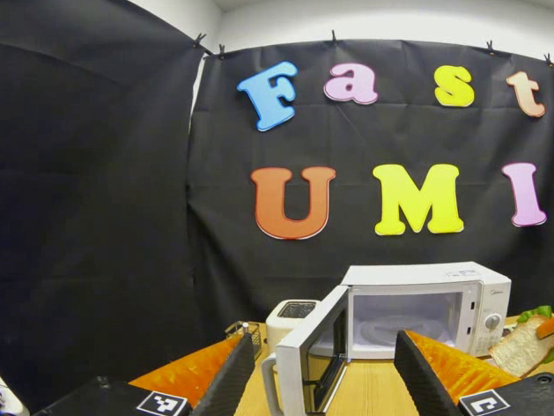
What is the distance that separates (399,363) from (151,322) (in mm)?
933

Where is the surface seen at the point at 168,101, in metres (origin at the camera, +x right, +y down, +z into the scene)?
(-0.440, -0.463, 0.978)

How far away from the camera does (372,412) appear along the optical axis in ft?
1.169

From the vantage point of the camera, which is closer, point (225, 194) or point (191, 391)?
point (191, 391)

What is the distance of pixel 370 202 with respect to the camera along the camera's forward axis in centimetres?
95.8

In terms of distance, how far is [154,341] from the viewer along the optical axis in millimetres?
816

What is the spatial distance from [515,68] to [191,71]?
150.4 cm

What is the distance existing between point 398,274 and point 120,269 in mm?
822

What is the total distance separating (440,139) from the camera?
91.1 cm

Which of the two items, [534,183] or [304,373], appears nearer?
[304,373]

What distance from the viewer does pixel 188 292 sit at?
0.978 m

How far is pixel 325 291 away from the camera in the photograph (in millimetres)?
940

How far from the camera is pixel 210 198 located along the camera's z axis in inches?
41.58

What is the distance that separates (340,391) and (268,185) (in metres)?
0.797

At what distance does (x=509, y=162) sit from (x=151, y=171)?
134.1 cm

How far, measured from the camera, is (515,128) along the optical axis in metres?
0.807

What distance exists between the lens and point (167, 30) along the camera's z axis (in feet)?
3.030

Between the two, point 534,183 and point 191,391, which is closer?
point 191,391

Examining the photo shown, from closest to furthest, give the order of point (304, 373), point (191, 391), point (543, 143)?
point (191, 391) < point (304, 373) < point (543, 143)

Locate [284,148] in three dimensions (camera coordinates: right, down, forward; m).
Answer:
(0.025, -0.257, 1.054)

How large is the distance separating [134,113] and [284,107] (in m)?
0.585

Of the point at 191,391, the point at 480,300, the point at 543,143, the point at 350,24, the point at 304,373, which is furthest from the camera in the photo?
the point at 350,24

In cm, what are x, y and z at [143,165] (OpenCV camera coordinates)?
(-46.7, -16.5, 88.8)
